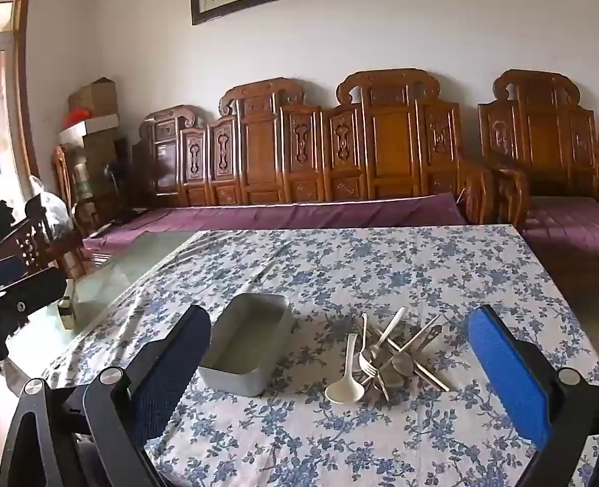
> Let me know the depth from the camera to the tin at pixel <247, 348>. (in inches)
22.2 in.
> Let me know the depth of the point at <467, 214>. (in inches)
46.4 in.
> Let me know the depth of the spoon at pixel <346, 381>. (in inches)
17.6 in.
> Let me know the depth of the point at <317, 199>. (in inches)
65.2 in.
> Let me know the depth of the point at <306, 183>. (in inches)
65.2 in.
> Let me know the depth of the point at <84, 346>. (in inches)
23.3 in.
